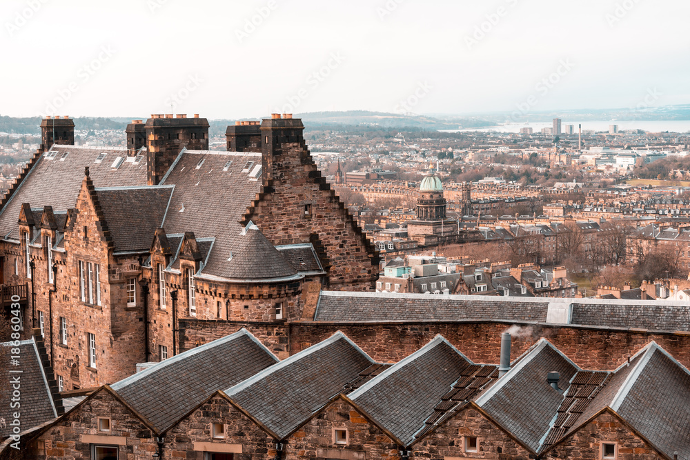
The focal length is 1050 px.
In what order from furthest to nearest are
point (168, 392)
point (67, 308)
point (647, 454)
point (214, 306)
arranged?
point (67, 308) > point (214, 306) > point (168, 392) > point (647, 454)

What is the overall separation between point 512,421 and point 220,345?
35.6 ft

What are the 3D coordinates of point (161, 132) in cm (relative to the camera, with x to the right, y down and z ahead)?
(-937, -499, 5334)

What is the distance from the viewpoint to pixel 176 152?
5438 centimetres

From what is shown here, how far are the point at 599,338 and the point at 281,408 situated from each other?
1021 cm

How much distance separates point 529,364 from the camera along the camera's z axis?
30.2 m

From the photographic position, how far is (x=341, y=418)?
25.7 metres

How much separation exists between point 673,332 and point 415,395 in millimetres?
8060

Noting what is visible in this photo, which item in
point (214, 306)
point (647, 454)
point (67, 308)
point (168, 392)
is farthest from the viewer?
point (67, 308)

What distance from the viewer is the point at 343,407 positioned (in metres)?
25.7

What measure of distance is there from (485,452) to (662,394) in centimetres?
587

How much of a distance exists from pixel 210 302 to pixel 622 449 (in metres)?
22.6

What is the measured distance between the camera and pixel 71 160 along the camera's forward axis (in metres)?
61.5

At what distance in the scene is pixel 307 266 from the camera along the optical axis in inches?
1781

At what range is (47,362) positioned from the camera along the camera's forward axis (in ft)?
101

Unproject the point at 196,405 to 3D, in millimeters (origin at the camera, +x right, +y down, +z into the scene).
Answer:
(-3839, 4543, 27031)

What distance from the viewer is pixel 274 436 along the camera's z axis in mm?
26031

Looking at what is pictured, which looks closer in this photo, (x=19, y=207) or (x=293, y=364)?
(x=293, y=364)

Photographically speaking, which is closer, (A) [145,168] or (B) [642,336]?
(B) [642,336]

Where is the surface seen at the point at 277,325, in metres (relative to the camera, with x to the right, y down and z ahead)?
(-2.25, 3.18, 35.00)

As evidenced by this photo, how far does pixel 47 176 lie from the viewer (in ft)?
205

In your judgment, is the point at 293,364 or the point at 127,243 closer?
the point at 293,364

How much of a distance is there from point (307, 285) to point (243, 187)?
19.3 ft
